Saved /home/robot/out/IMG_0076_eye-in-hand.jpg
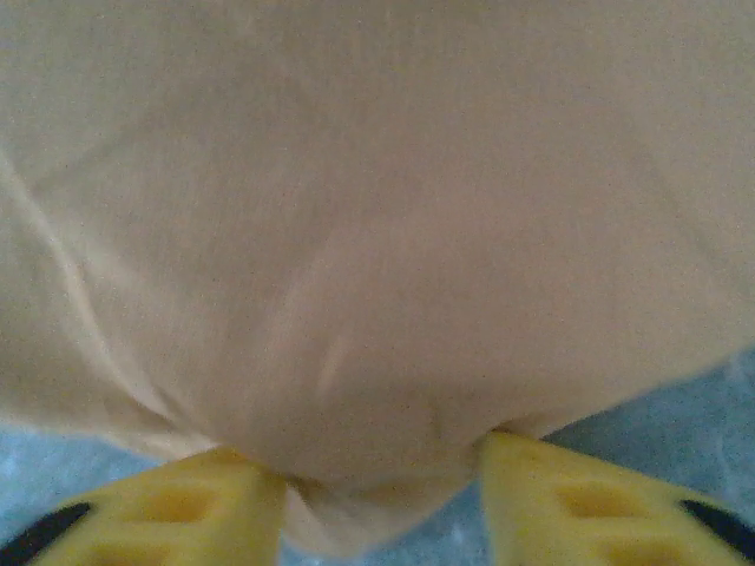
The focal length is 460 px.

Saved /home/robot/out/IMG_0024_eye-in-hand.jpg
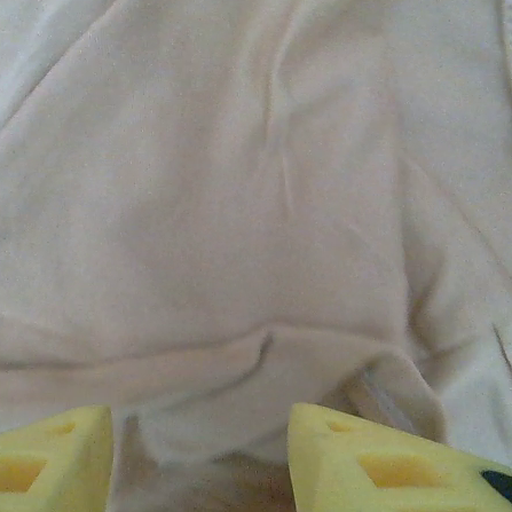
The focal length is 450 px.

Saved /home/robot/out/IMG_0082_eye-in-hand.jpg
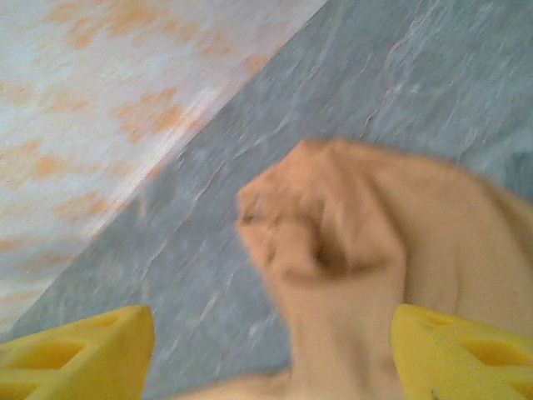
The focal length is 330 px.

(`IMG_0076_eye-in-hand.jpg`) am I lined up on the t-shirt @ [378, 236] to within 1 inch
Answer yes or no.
no
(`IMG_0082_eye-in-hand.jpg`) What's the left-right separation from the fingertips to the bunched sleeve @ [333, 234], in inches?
1.4 inches to the right
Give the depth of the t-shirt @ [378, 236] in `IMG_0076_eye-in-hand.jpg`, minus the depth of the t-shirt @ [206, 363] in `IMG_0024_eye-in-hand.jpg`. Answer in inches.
-2.2 inches
